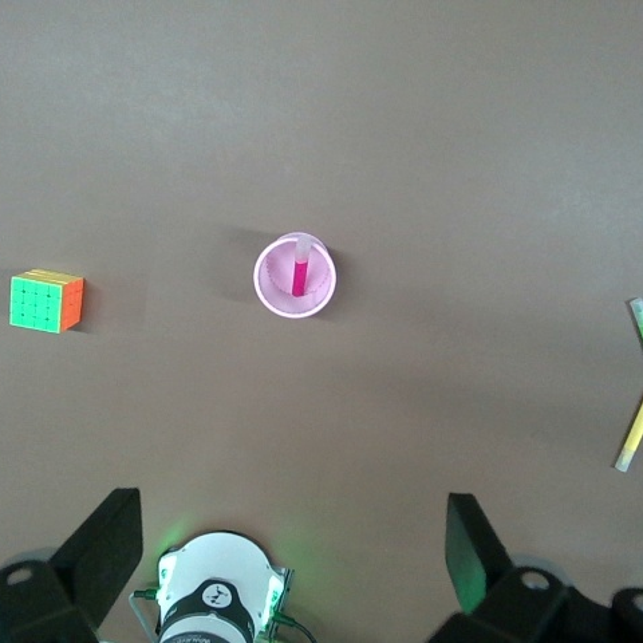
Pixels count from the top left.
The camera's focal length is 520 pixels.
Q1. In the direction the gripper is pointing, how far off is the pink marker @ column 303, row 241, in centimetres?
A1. Around 42 centimeters

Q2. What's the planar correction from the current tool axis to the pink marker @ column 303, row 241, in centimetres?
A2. 2 centimeters left; 12 centimeters up

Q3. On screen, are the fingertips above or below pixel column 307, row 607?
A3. Above

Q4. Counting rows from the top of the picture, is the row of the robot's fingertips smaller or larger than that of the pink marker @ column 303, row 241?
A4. Larger

